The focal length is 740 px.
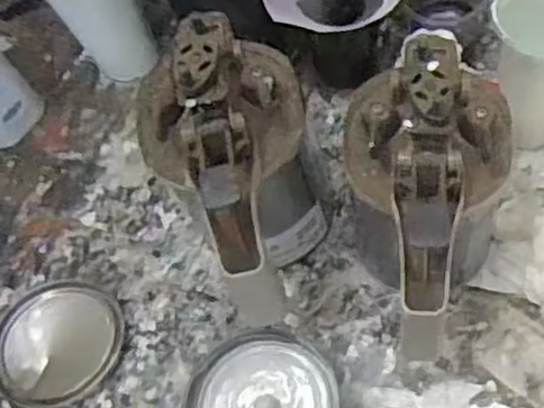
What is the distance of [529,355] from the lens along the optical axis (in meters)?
0.525

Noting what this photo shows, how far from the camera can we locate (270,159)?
0.480m

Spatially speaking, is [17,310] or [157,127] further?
[17,310]

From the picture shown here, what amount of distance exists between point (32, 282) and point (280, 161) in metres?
0.264

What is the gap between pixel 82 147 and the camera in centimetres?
69.4

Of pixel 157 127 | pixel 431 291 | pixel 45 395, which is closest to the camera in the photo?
pixel 431 291

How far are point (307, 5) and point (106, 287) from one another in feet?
0.917

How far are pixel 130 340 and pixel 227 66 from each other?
0.775 ft

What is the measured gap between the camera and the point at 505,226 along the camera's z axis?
0.558 m

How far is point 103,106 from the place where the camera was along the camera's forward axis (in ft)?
2.357

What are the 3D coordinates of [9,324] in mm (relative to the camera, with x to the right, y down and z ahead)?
(-193, 93, 612)

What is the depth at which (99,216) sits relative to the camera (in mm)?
662

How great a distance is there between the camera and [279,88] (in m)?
0.493

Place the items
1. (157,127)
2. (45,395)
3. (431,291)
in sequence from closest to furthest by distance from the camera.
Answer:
(431,291) < (157,127) < (45,395)

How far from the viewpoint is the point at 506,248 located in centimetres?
56.1

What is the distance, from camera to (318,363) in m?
0.540

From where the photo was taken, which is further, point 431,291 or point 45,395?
point 45,395

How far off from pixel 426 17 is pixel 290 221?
0.219m

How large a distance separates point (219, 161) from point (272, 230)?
113 mm

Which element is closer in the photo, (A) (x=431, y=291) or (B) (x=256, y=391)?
(A) (x=431, y=291)

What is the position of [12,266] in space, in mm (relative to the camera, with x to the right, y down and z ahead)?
(-202, 53, 654)

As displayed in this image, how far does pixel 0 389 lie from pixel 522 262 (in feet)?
1.312

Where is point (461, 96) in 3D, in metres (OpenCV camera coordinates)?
(0.119, -0.068, 0.460)
